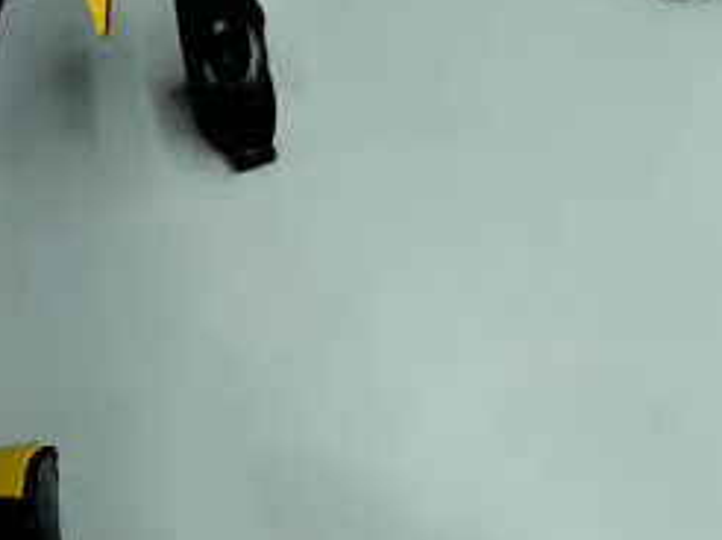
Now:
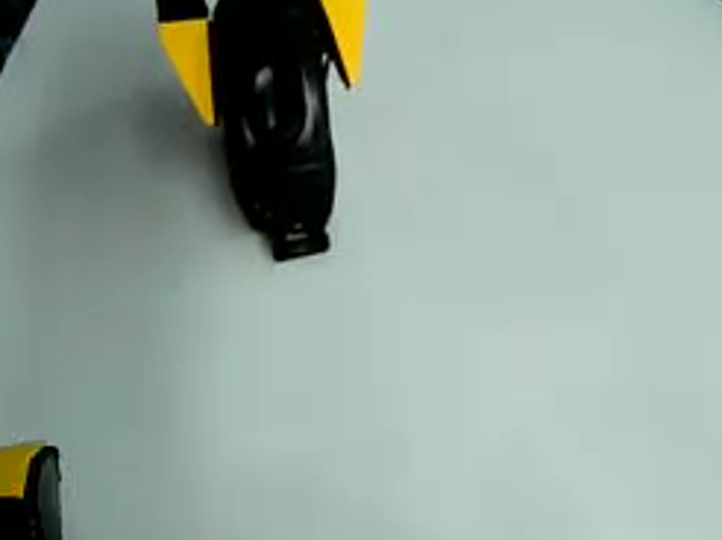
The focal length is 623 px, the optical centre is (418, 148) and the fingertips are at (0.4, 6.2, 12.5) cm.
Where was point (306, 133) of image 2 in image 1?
[251, 72]
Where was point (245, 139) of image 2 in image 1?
[207, 79]
